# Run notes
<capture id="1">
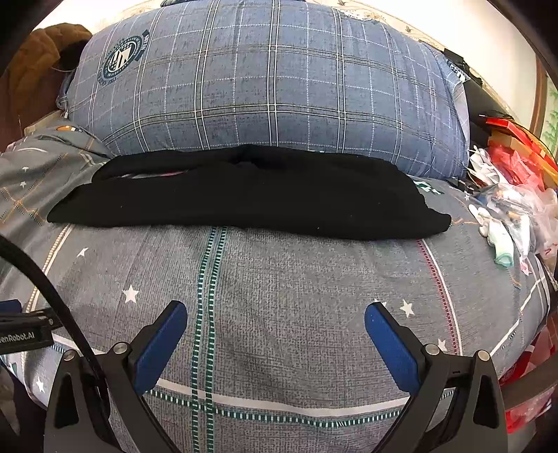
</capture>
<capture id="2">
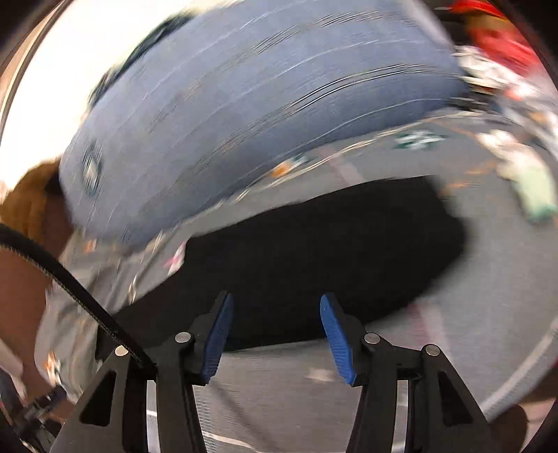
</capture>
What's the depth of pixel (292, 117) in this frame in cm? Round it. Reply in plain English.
The camera is 37 cm from pixel (292, 117).
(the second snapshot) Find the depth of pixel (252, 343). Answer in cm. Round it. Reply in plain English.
It's about 19 cm away.
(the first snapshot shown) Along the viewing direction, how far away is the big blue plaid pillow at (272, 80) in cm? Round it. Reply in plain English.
Approximately 36 cm.
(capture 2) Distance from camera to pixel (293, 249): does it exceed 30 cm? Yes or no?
no
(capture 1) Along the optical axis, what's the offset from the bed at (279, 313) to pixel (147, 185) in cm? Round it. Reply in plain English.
Roughly 9 cm farther from the camera.
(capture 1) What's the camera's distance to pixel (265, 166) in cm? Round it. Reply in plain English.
It's about 28 cm away.
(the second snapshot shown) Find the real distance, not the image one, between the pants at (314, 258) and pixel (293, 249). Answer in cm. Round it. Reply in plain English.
Roughly 2 cm.
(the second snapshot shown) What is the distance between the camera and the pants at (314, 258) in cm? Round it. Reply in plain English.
I'd say 19 cm.
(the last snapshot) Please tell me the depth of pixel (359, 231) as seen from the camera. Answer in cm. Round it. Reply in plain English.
I'd say 20 cm.
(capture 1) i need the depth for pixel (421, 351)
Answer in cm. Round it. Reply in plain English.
6 cm.
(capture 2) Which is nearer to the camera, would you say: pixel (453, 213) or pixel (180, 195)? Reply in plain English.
That's pixel (453, 213).
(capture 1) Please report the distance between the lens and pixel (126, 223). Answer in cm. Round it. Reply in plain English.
20 cm or so.
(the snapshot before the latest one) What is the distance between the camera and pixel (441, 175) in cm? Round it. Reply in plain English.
48 cm or so.
